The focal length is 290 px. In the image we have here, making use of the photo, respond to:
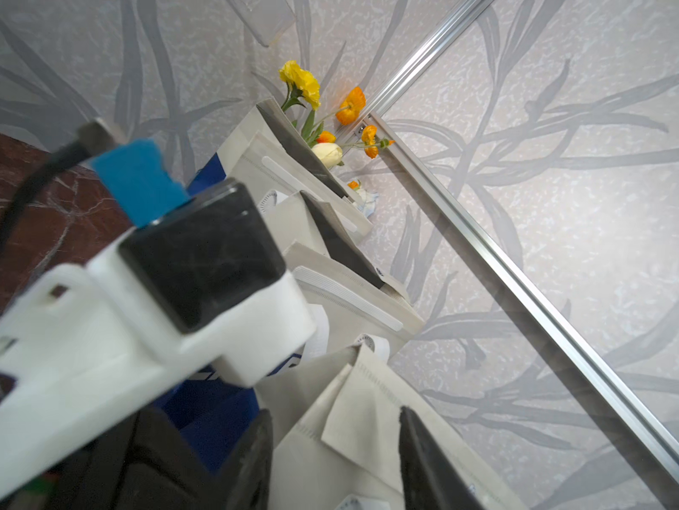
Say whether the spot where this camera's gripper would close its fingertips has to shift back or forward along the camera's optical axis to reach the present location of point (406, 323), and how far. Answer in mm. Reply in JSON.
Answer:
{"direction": "forward", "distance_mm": 197}

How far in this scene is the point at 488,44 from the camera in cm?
57.8

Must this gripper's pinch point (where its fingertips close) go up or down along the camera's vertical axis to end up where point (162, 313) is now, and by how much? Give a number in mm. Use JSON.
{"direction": "up", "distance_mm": 39}

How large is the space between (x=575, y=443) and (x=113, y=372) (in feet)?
1.805

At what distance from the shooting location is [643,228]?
0.414 meters

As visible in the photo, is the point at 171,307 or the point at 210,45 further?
the point at 210,45

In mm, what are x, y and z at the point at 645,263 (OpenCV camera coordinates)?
(425, 12, 405)

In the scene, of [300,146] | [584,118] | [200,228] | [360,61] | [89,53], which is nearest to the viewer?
[200,228]

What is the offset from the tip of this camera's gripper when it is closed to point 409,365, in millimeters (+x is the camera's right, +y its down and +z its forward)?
(128, 138, 431)

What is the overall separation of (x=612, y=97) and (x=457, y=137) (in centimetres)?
22.8

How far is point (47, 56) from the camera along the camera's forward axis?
368 millimetres

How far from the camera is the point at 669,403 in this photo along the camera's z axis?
1.204 feet

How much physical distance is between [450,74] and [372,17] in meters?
0.194

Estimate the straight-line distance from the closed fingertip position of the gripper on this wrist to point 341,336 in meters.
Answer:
0.173

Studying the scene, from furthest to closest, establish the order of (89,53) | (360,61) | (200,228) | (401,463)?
(360,61), (89,53), (401,463), (200,228)

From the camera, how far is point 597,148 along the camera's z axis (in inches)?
18.09

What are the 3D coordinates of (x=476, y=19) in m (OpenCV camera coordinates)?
(0.283, -0.451, 0.598)

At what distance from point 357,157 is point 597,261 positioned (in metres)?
0.478

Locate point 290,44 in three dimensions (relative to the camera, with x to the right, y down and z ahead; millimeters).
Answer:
(-86, -343, 502)

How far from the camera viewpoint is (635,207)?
0.423 metres

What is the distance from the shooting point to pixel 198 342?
0.065 metres

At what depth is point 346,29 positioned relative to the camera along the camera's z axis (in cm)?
52.7

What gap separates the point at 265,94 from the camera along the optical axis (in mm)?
541

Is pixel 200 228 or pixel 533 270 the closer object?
pixel 200 228

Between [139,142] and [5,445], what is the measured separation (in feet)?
0.224

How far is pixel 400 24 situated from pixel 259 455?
2.292 feet

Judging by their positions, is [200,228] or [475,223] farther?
[475,223]
